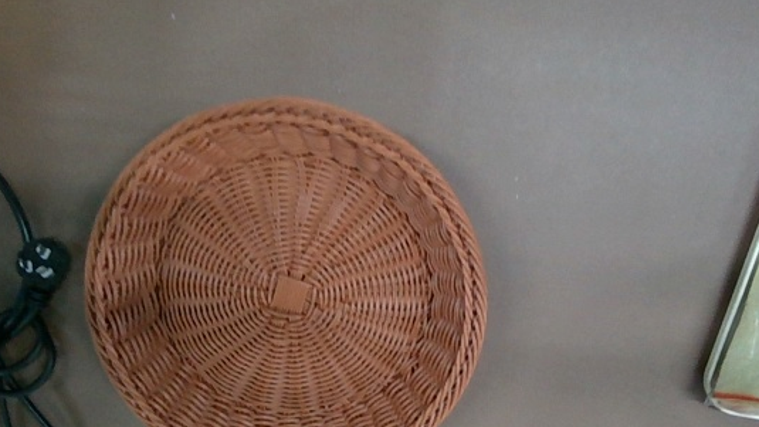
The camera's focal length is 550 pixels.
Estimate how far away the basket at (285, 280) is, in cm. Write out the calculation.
True span ≈ 28.8 cm
Opposite edges: (87, 291), (485, 291)
Span in the image = 485 - 87 = 398 px
Depth = focal length × true span / span in the image = 550 × 28.8 / 398 = 39.8 cm
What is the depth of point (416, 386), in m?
0.438
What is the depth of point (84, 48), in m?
0.409
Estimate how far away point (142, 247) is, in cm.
42.0
